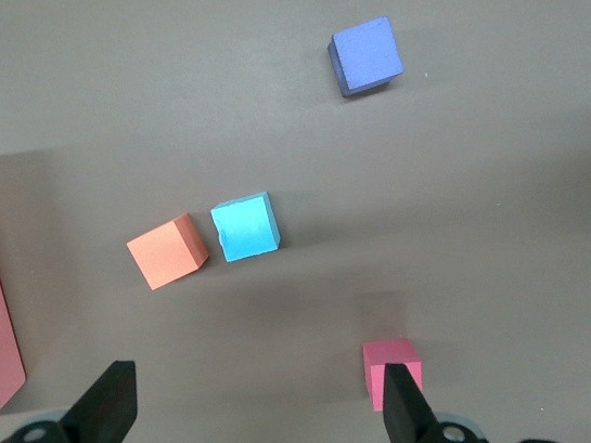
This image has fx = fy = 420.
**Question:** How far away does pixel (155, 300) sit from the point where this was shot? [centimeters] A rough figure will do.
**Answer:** Roughly 53 centimeters.

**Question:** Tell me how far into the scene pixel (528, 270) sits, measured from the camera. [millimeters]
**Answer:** I'd say 527 millimeters.

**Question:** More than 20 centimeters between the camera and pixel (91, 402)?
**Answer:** No.

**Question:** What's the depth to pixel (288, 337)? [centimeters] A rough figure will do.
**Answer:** Approximately 54 centimeters.

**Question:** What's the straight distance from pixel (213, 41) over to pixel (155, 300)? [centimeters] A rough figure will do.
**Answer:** The distance is about 32 centimeters.

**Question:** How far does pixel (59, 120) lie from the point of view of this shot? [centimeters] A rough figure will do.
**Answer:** Pixel (59, 120) sits about 49 centimeters away.

